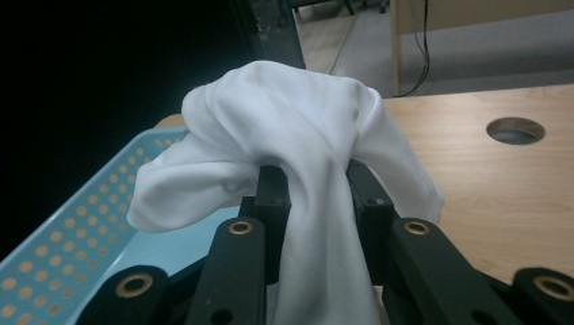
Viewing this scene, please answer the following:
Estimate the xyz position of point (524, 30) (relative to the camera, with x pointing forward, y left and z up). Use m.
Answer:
(1.763, -1.436, 0.795)

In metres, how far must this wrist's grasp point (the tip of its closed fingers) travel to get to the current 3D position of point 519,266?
0.197

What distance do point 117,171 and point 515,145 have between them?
0.414 meters

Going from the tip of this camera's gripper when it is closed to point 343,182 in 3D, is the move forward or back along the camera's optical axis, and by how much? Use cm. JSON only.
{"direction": "back", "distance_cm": 2.9}

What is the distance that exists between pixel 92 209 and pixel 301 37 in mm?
2770

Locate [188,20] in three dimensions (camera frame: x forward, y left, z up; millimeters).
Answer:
(1278, 426, 616)

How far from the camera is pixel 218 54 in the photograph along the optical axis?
136.1 centimetres

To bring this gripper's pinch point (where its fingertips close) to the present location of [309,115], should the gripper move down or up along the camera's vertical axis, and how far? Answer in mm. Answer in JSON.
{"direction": "up", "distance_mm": 21}

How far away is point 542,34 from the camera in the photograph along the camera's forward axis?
5.500 ft

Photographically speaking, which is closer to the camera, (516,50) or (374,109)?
(374,109)

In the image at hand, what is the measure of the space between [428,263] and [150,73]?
1413mm

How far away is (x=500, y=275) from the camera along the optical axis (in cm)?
20.7

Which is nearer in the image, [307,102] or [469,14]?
[307,102]

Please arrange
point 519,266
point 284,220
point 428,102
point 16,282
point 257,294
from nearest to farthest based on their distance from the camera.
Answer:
point 257,294, point 284,220, point 519,266, point 16,282, point 428,102

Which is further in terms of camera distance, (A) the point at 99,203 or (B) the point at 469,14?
(B) the point at 469,14

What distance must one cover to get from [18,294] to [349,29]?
278.1 cm

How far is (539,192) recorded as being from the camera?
0.809 ft

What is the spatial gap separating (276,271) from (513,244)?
0.229m

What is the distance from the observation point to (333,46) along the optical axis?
2.375m

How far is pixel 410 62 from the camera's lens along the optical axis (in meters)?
1.793

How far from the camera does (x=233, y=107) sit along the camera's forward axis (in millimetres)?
96

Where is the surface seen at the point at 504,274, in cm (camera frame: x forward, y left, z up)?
(20.7, -15.5, -8.0)

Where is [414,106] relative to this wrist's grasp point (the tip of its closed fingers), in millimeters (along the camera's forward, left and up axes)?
(274, -160, 80)

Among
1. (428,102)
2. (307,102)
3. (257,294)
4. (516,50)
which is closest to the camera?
(257,294)

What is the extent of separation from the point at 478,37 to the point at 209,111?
89.97 inches

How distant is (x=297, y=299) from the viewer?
0.069 meters

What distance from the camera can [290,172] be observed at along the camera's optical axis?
85 millimetres
